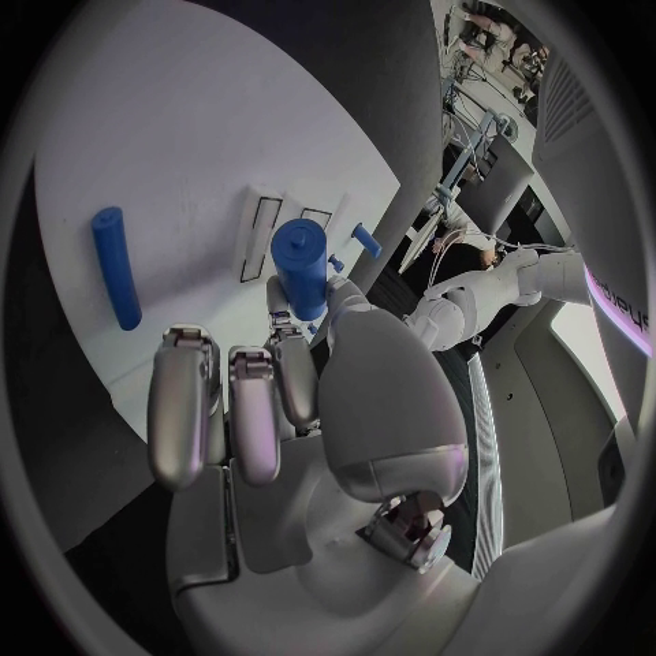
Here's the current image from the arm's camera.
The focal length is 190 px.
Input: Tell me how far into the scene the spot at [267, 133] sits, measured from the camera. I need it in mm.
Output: about 78 millimeters
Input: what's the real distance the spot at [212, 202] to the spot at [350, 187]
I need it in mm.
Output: about 142 millimeters
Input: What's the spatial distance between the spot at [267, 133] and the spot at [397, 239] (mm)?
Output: about 556 millimeters
